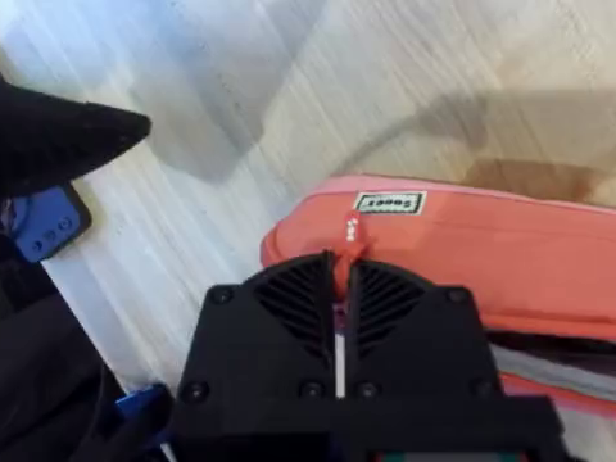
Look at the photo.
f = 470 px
the point at x=606, y=172 depth estimate - 235 mm
the point at x=194, y=244 depth value - 335 mm
real distance the point at x=286, y=62 to the point at x=240, y=202 - 94 mm
distance the point at x=494, y=199 to the point at x=460, y=102 - 68 mm
depth of the point at x=213, y=53 - 295 mm
the point at x=494, y=199 depth estimate - 213 mm
the point at x=460, y=102 distance from viewpoint - 252 mm
